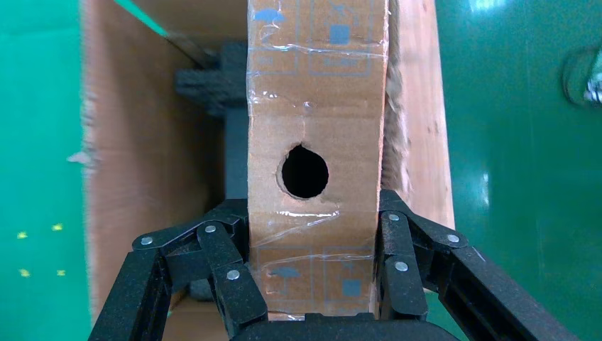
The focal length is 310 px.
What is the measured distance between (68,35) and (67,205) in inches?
10.90

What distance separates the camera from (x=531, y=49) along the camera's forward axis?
46.6 centimetres

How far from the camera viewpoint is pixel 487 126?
481 millimetres

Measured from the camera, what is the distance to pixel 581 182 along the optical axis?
483mm

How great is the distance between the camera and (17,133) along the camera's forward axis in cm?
50.8

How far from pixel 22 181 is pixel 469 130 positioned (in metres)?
0.74

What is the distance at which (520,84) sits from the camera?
18.60 inches

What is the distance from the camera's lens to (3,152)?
0.51m

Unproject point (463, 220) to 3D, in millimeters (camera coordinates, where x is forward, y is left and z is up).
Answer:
(494, -258, -75)

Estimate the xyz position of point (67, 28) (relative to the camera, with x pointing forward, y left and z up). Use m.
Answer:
(0.489, 0.375, 0.232)

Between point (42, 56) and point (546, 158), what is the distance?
2.689ft

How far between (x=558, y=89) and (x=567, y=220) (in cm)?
20.7

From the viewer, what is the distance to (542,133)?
479mm

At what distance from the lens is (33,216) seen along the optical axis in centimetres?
52.0

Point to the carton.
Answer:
(134, 142)
